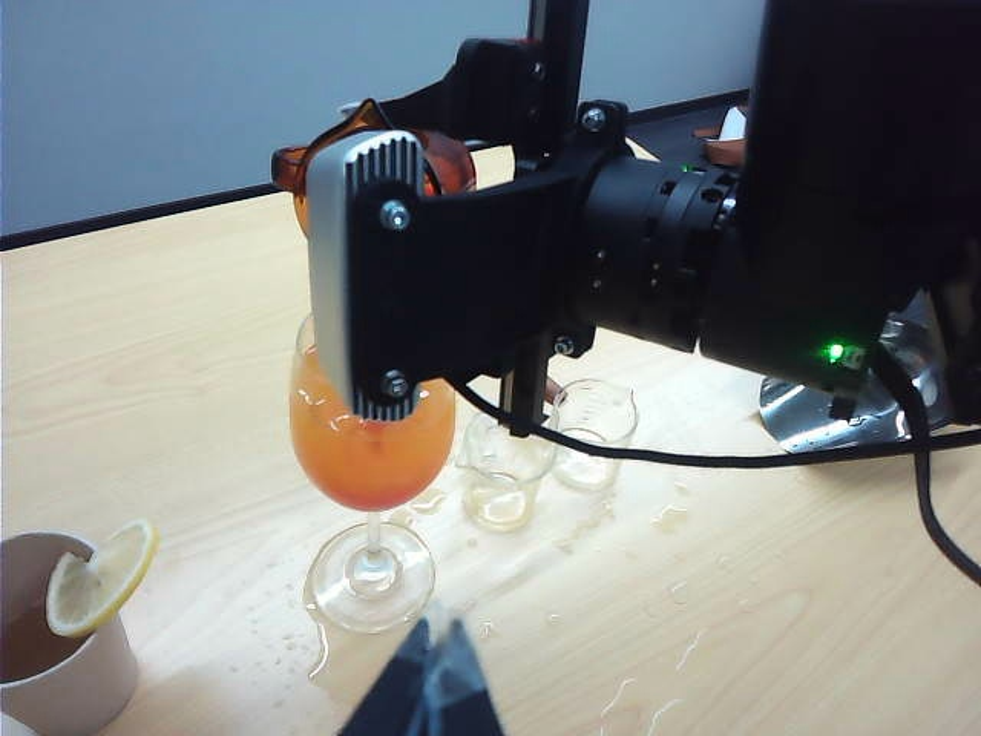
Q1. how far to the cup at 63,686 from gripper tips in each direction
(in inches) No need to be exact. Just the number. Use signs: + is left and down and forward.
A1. 7, 7, 5

